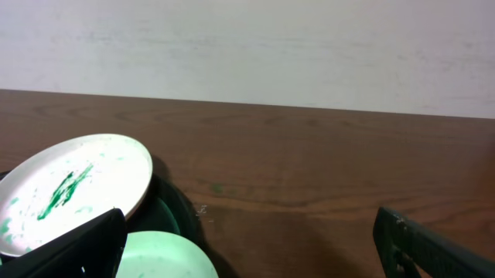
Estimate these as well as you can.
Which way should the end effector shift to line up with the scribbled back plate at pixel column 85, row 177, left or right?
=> Left.
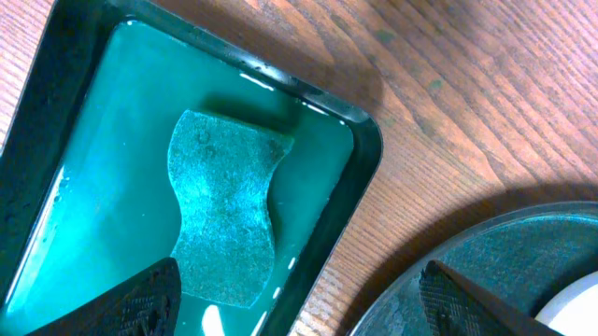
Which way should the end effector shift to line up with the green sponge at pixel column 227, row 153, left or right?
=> Left.
